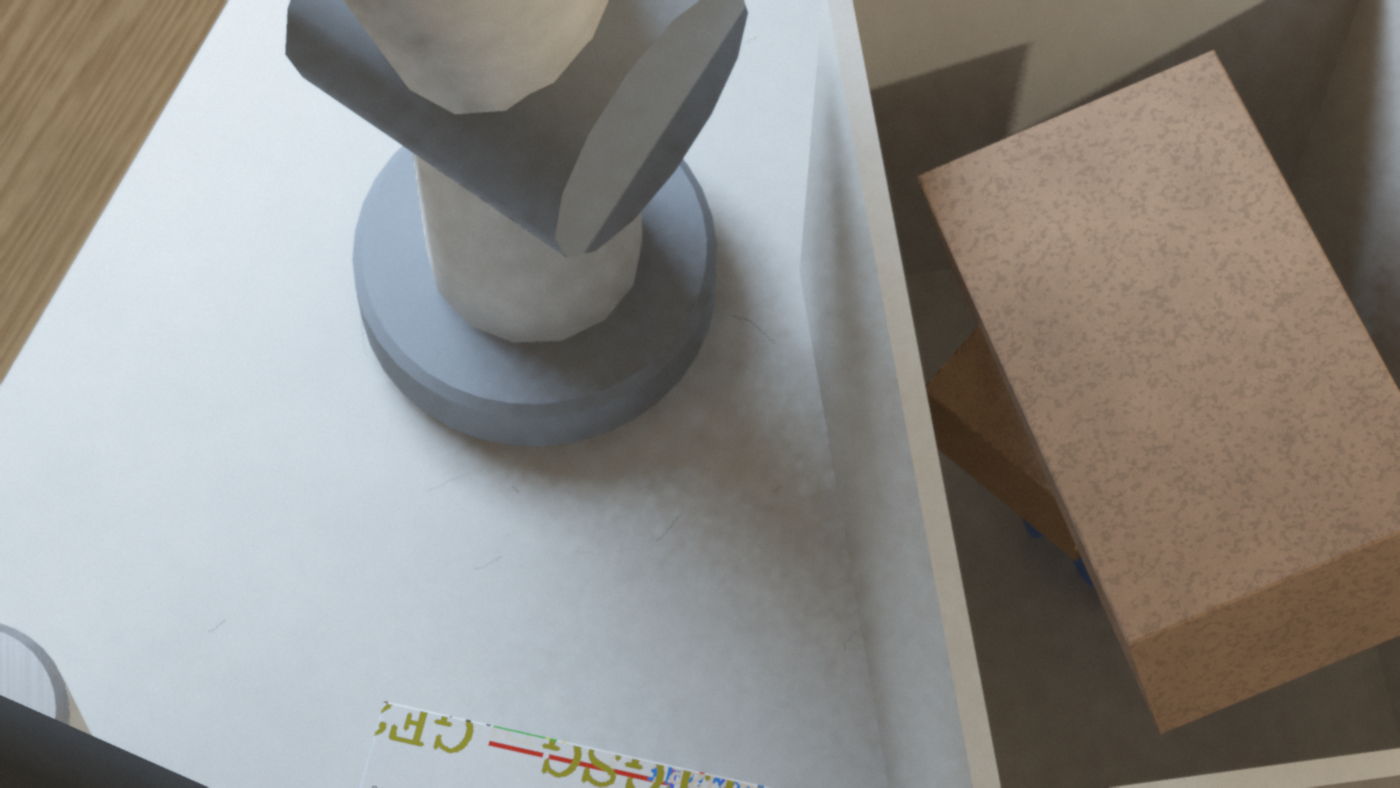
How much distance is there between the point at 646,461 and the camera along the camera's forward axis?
1266mm

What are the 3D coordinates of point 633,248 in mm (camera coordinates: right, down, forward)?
(-25, -55, 1234)

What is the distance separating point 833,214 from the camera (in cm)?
115.8

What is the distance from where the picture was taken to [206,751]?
121.5cm

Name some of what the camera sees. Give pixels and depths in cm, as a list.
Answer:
- box (1186, 385): 102.4 cm

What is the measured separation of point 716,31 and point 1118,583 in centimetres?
24.4

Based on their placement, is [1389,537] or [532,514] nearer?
[1389,537]

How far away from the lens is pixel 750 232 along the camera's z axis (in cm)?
130.7

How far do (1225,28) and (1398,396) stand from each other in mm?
201

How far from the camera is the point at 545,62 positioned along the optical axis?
1.04 metres

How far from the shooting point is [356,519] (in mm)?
1254

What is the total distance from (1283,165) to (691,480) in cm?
25.9

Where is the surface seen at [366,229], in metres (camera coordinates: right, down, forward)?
(-0.130, -0.064, 1.267)

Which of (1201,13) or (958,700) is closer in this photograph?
(958,700)

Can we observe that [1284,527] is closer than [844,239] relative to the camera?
Yes

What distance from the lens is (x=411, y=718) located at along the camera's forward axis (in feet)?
3.29

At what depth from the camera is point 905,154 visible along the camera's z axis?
1.20 m

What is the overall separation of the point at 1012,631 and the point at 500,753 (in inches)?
11.69
